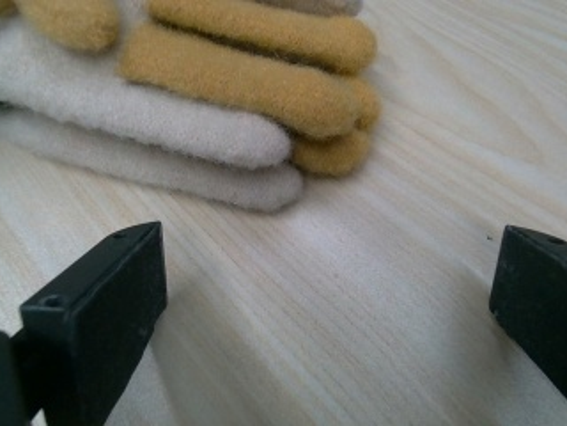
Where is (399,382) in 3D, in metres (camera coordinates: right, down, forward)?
(0.028, 0.041, 0.091)

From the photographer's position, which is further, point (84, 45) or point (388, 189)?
point (388, 189)

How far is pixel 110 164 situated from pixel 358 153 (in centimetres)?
7.5

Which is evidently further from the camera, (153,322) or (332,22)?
(332,22)

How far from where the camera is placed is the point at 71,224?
0.113 metres

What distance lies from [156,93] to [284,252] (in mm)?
54

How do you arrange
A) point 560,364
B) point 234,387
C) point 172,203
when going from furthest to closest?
point 172,203, point 234,387, point 560,364

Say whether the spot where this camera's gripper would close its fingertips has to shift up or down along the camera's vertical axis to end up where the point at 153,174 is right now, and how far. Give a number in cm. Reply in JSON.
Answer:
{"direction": "up", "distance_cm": 2.0}

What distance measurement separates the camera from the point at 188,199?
0.380ft

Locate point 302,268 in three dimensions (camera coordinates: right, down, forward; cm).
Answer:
(0.5, 1.5, 10.5)

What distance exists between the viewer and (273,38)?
0.106 meters

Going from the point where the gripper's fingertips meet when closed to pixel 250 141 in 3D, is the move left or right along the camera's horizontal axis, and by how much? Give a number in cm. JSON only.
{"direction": "left", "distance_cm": 1.9}

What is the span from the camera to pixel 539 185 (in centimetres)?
11.6

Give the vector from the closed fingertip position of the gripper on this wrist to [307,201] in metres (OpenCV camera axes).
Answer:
(-0.003, -0.012, 0.003)

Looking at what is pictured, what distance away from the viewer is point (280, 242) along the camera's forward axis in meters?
0.109

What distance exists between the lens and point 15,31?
4.04 inches

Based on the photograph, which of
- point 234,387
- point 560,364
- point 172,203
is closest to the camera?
point 560,364

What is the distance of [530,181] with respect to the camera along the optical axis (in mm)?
117

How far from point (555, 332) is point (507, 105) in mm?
89

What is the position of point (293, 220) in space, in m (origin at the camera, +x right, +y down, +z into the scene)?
(0.003, 0.002, 0.112)

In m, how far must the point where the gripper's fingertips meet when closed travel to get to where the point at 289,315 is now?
0.024

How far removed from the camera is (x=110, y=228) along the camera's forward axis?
0.112 m

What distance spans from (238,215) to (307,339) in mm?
40

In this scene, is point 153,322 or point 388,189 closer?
point 153,322

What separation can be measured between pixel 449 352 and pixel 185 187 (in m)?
0.084

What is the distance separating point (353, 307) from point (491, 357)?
35 millimetres

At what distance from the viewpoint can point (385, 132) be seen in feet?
0.415
